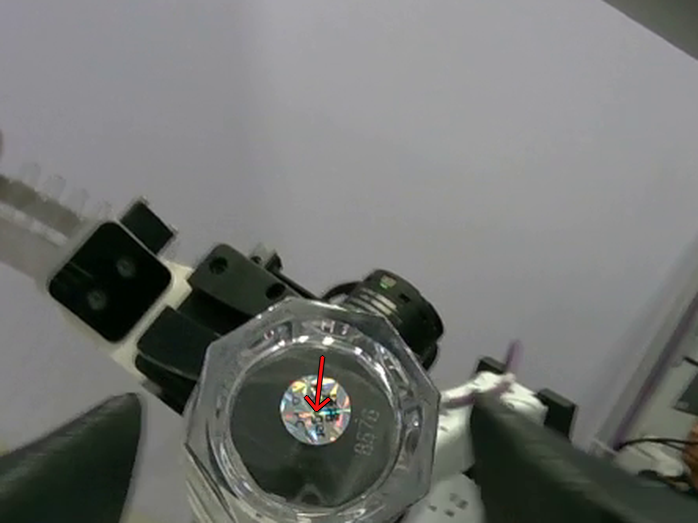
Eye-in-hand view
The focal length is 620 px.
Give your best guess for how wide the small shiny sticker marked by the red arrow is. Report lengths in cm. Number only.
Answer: 1.5
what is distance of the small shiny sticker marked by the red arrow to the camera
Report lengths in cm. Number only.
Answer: 13.4
